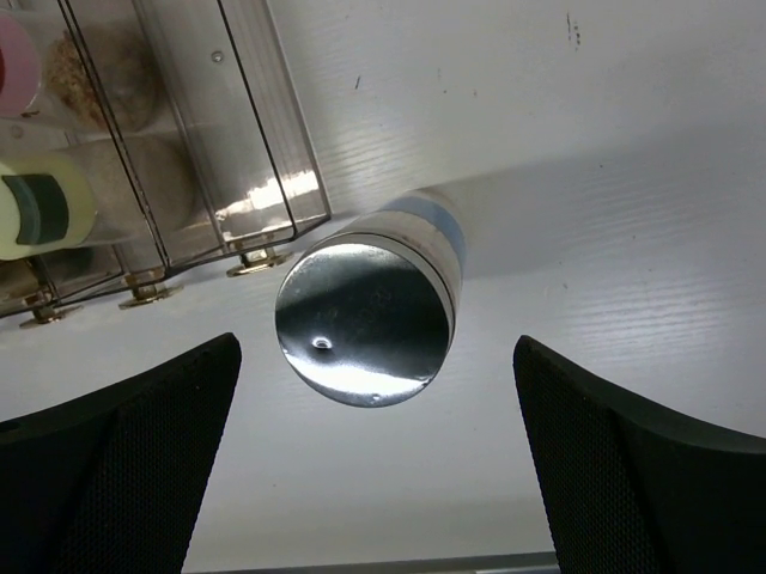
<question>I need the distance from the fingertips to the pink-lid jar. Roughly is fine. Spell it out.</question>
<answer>Eight inches.</answer>
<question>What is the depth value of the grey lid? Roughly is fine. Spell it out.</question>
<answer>Six inches.</answer>
